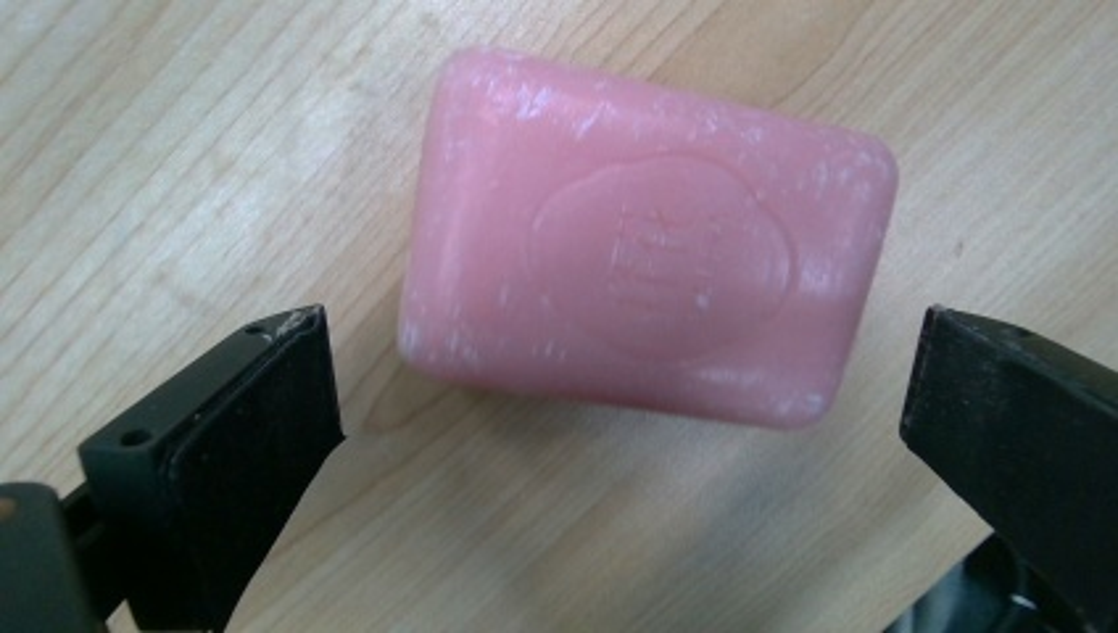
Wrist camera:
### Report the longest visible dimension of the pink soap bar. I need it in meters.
About 0.070 m.

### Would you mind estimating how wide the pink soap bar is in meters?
About 0.046 m.

